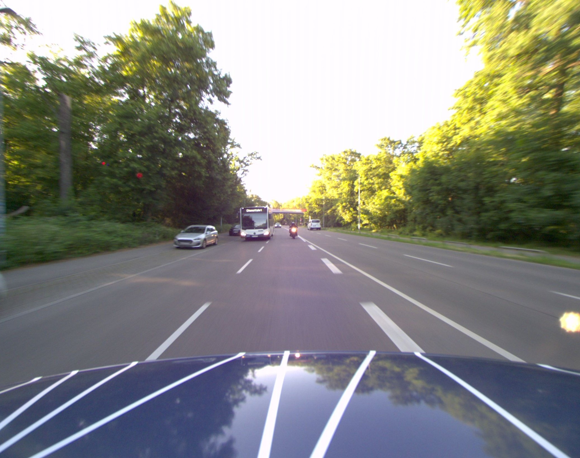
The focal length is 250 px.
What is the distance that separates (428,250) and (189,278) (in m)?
12.1

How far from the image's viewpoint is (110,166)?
18.3 metres

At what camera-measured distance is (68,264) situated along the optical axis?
33.7ft

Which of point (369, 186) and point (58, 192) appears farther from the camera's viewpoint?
point (369, 186)

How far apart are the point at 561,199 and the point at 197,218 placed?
27.1 metres

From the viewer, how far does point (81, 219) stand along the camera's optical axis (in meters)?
14.0

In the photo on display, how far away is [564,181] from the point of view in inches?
438

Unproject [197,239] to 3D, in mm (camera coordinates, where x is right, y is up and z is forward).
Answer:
(-5614, -617, 15292)

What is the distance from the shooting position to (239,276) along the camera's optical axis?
8.13 meters

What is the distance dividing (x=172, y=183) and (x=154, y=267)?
1323 centimetres

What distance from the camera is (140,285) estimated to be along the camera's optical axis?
23.4ft

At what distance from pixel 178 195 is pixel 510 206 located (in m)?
25.7

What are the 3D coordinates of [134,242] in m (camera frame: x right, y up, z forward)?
(-9.89, -0.83, 16.02)

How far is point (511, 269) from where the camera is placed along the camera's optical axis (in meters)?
8.33

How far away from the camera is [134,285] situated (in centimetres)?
719

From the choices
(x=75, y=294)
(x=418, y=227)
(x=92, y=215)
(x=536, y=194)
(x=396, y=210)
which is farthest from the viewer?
(x=396, y=210)

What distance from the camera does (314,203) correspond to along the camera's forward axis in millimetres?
78711

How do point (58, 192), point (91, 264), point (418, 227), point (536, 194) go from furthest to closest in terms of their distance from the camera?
point (418, 227) > point (58, 192) > point (536, 194) > point (91, 264)

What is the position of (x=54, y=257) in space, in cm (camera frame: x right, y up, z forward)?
(-936, -113, 999)

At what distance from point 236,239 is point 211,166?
823 cm

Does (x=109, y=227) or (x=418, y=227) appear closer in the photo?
(x=109, y=227)

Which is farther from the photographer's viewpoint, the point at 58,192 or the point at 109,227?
the point at 58,192

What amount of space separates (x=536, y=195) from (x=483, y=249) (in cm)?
366
